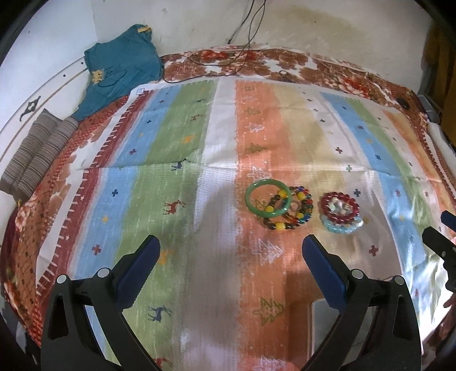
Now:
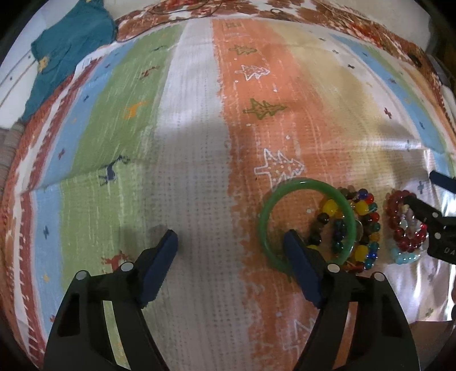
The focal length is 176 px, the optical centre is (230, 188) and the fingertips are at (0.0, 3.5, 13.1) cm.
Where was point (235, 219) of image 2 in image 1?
[235, 192]
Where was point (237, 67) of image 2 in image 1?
[246, 123]
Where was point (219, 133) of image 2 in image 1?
[233, 157]
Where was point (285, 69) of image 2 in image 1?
[273, 126]
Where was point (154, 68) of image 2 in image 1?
[199, 115]
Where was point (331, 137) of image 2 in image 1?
[288, 162]
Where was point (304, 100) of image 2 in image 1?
[279, 144]
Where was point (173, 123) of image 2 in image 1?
[212, 150]
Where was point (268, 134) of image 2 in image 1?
[255, 159]
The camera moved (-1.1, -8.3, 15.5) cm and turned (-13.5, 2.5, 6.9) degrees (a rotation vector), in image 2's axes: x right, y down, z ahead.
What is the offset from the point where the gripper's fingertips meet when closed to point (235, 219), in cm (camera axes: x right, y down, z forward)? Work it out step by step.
Match in image 1: (235, 192)
Lens distortion: small
With the camera's turn undone = (235, 192) rotated by (13.5, -2.5, -6.9) degrees = (225, 150)
Shift in y = 150 - 219 = -69 px
Pixels from centre = 150 - 188 = -38 px
Depth = (focal length · move down - pixels from centre · move ahead) / shift = (176 · (-8.3) - (-38) · 15.5) / (-69) = (-1460.8 - (-589)) / (-69) = -871.8 / (-69) = 12.6 cm
Right of the camera = (x - centre x) · depth / focal length = (235 - 230) · 12.6 / 176 = 0.4 cm
Down from the camera = (y - centre y) · depth / focal length = (219 - 188) · 12.6 / 176 = 2.2 cm
Offset = (right, down, depth) - fingertips = (0.4, 2.2, 12.6) - (0.0, 3.5, 13.1) = (0.4, -1.3, -0.5) cm
Would closing now pinch that exact spot? maybe
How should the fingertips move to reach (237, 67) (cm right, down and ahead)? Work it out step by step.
Match in image 1: (246, 123)
Lens distortion: too large to triangulate
Estimated depth ≈ 18.1 cm
Right of the camera ≈ 0.8 cm
Down from the camera ≈ -15.1 cm
Offset = (right, down, depth) - fingertips = (0.8, -15.1, 18.1) - (0.0, 3.5, 13.1) = (0.8, -18.6, 5.0) cm
Would closing now pinch that exact spot? no
